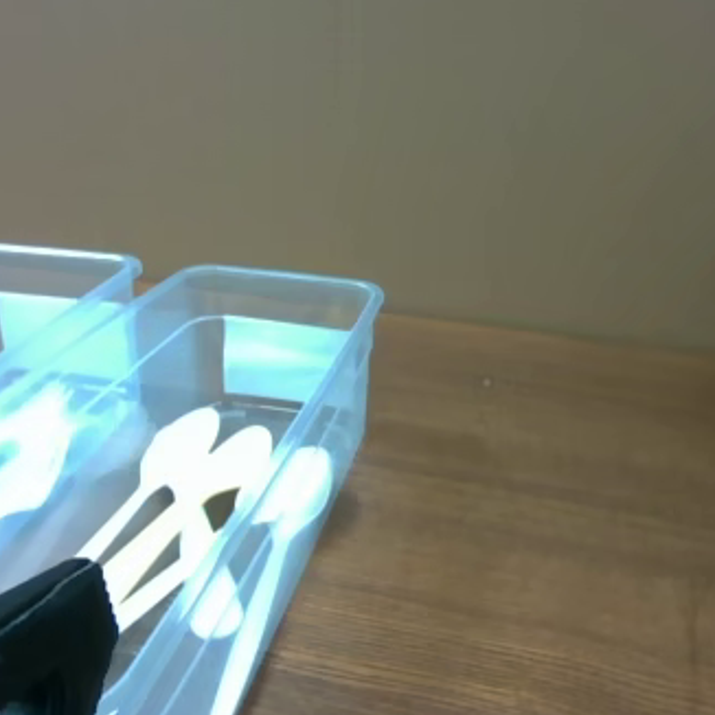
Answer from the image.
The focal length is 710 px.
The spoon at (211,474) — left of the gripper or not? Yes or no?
yes
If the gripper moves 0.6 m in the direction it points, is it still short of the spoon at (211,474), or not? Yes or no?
no
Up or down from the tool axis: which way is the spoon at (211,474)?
down
